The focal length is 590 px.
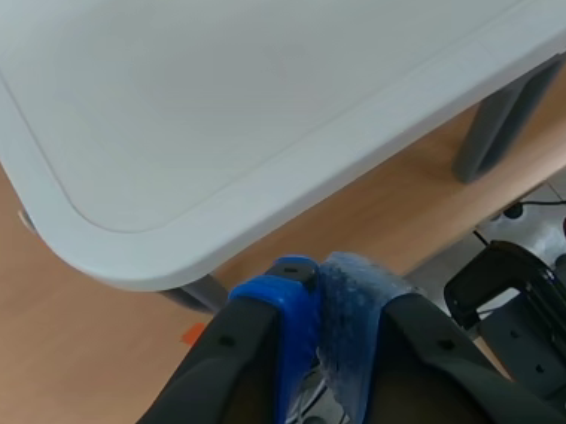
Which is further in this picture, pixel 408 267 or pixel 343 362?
pixel 408 267

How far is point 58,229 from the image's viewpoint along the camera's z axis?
27.5cm

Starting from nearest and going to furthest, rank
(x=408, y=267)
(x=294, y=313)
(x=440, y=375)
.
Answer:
(x=440, y=375) → (x=294, y=313) → (x=408, y=267)

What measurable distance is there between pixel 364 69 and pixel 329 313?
18.7cm

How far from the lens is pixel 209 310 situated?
47.1cm

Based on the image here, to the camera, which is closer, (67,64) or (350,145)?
(350,145)

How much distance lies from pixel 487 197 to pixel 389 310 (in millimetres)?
413

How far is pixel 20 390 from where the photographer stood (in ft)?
1.598

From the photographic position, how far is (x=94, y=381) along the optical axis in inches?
18.97

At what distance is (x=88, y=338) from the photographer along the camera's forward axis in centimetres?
49.3

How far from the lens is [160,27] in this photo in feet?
0.994

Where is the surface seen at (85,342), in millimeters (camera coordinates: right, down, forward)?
(-170, 113, 492)

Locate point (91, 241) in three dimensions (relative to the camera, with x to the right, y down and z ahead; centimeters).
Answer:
(-9.0, 1.4, 27.3)

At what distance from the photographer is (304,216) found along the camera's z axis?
496mm

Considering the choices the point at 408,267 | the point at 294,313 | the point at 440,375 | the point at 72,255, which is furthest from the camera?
the point at 408,267

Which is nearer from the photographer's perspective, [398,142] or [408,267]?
[398,142]

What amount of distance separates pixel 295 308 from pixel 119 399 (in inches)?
16.27

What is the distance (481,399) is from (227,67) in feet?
0.798

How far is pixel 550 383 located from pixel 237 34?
1.053 feet

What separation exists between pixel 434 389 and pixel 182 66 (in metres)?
0.244

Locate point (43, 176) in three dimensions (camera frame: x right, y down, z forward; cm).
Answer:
(-11.6, -1.7, 28.3)

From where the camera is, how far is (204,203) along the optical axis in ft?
0.900

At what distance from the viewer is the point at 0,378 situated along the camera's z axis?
492 millimetres
